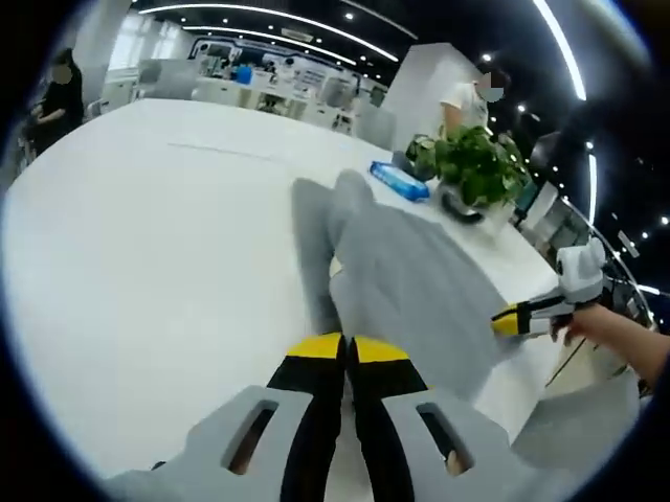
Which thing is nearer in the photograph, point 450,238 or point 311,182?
point 311,182

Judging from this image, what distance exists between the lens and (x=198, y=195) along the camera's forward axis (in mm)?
237

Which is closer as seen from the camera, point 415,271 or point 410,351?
point 410,351

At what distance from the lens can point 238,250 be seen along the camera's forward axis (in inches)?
7.90

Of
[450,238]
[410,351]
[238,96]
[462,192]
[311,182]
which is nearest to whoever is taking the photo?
[410,351]

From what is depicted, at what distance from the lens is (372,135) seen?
7.076 ft

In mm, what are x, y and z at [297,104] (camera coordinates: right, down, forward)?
(-623, -1865, 2541)

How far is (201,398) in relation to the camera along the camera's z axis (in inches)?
3.54

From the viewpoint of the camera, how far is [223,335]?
0.132 m

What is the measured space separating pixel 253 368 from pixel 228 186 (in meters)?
0.248

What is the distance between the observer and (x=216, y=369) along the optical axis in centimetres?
11.1

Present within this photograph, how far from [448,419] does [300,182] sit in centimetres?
38.1

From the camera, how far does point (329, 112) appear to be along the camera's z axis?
2.409m

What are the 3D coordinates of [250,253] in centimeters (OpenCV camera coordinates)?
(-9.2, 1.1, 20.5)

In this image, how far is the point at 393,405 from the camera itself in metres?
0.056

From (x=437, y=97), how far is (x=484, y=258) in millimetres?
3292

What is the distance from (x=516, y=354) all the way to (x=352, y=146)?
2.769 ft
